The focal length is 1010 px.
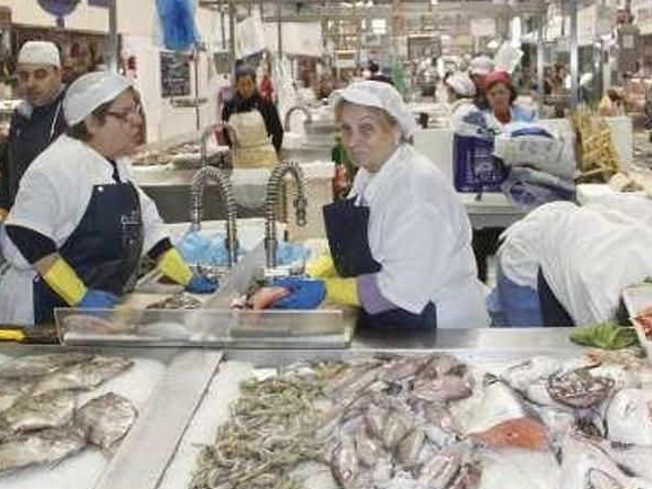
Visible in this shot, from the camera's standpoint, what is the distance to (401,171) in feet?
10.7

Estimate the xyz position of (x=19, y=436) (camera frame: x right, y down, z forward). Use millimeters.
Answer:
(-669, 419, 2234)

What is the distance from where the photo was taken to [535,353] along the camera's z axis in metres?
2.73

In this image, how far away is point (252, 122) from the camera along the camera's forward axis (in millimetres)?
8242

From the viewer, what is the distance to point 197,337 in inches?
110

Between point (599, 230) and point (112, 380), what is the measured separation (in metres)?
1.74

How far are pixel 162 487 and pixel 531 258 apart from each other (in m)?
2.46

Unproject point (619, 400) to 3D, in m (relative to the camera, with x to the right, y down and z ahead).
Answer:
(0.64, 0.34, 2.16)

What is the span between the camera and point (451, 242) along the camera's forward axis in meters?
3.30

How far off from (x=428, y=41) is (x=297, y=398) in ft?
60.7

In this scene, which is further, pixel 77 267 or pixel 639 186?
pixel 639 186

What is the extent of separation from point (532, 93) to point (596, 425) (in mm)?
13408

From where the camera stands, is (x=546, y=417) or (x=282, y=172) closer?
(x=546, y=417)

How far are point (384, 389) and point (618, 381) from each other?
56 cm

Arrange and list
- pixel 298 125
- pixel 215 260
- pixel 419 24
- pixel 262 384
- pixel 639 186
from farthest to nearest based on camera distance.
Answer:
pixel 419 24 → pixel 298 125 → pixel 639 186 → pixel 215 260 → pixel 262 384

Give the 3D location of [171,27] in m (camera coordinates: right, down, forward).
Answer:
(-1.08, -1.52, 7.12)

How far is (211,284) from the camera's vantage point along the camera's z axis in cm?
382

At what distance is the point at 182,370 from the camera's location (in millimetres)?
2628

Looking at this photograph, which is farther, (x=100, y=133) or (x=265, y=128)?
(x=265, y=128)

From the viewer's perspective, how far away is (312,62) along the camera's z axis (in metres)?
21.5

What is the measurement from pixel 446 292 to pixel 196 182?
3.24 ft

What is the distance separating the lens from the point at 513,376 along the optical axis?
244cm

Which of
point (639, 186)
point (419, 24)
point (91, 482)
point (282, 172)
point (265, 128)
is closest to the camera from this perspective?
point (91, 482)
